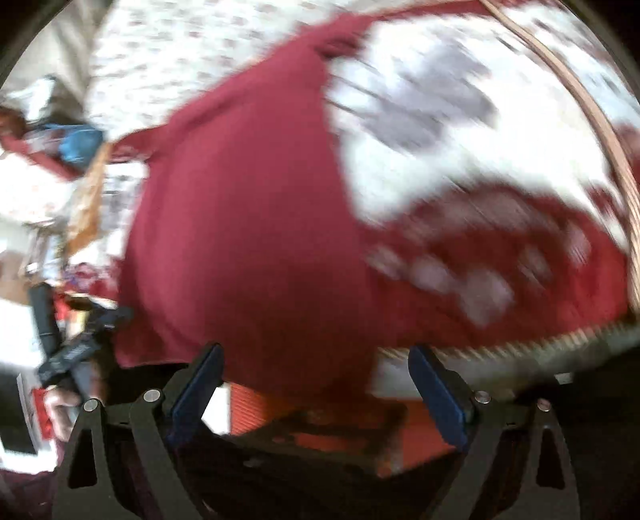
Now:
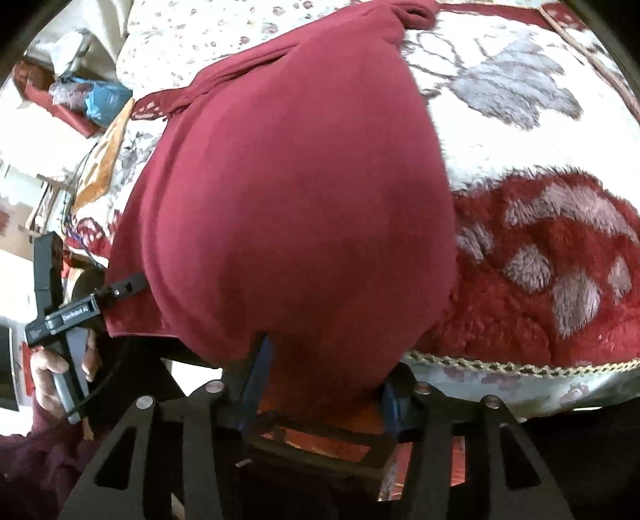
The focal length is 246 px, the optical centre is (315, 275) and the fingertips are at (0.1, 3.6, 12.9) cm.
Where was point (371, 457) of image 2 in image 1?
[371, 447]
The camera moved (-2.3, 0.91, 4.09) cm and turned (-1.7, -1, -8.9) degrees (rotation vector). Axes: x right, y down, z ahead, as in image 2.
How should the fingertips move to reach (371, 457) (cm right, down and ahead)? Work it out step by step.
In image 1: (371, 447)
Lens distortion: too large to triangulate
Estimated depth ≈ 24.9 cm
Right of the camera ≈ 7.2 cm
Down from the camera ≈ 23.7 cm
Offset = (right, down, depth) − fingertips = (7.2, 23.7, 24.9) − (0.1, 3.6, 12.9) = (7.1, 20.1, 12.0) cm
Would closing now pinch that exact spot? no
